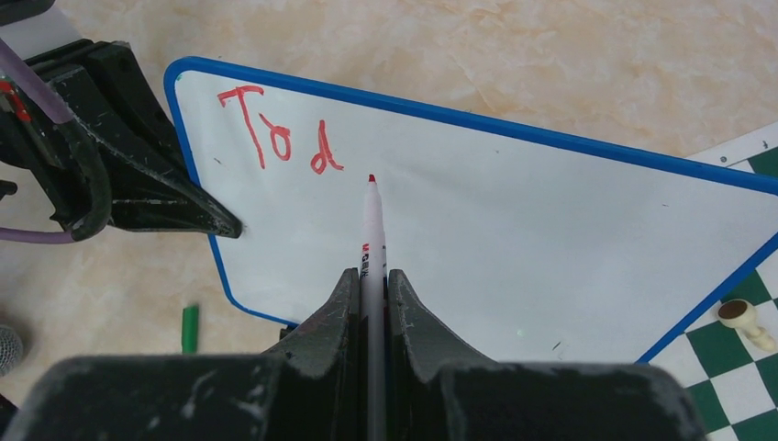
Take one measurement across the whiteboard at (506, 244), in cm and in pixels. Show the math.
Real span: about 29.8 cm
Endpoints: (193, 180), (728, 290)
Apparent span = sqrt((728 - 193)^2 + (290 - 180)^2) = 546 px
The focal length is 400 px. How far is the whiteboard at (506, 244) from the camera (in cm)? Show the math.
Depth = focal length * real span / apparent span = 400 * 29.8 / 546 = 21.8 cm
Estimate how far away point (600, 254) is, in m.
0.201
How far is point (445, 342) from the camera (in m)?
0.080
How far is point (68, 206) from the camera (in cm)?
23.2
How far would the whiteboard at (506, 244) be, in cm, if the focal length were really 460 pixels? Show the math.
Depth = focal length * real span / apparent span = 460 * 29.8 / 546 = 25.1 cm
